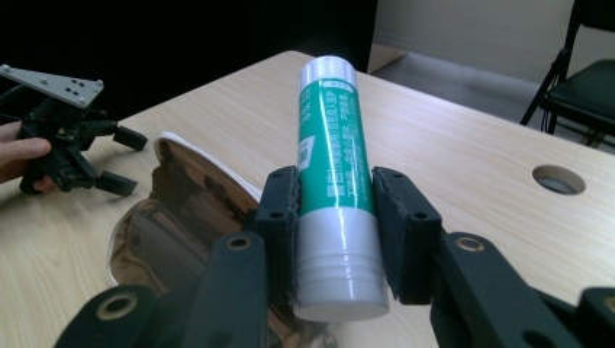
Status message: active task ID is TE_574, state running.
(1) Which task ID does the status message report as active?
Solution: TE_574
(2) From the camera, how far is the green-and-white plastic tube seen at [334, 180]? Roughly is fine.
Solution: 94 millimeters
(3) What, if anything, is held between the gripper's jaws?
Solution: The gripper is holding a green and white tube that looks like a glue stick.
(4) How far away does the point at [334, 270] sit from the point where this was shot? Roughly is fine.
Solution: 79 millimeters
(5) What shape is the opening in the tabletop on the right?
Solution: Round
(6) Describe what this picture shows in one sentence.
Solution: A black gripper holds up a green and white tube above a light wooden table, with a shiny brown item beneath it, a hand holding another black gripper on the left, and a dark chair in the background.
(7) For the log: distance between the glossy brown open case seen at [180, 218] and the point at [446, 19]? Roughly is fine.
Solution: 1890 millimeters
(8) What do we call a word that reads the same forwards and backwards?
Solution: A palindrome
